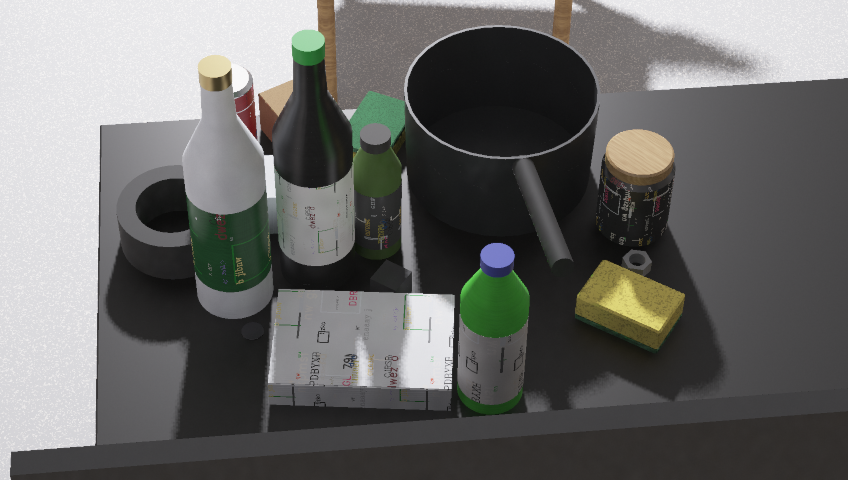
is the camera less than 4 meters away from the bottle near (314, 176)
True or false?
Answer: true
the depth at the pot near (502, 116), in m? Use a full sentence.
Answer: From the viewpoint of this photo, the pot near (502, 116) is 2.10 meters away.
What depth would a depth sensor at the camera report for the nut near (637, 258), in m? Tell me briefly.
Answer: The scene depth at the nut near (637, 258) is 1.95 meters.
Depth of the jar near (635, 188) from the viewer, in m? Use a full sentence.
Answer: From the lens, the jar near (635, 188) is about 1.91 meters away.
